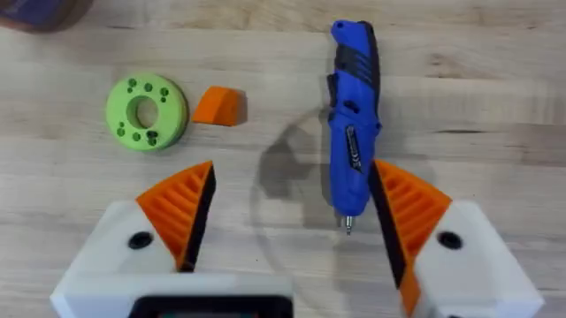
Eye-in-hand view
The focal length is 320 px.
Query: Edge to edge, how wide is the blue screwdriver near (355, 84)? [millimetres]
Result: 53
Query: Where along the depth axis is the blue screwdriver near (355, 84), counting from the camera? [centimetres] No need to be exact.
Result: 33
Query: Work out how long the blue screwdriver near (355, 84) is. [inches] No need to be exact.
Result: 8
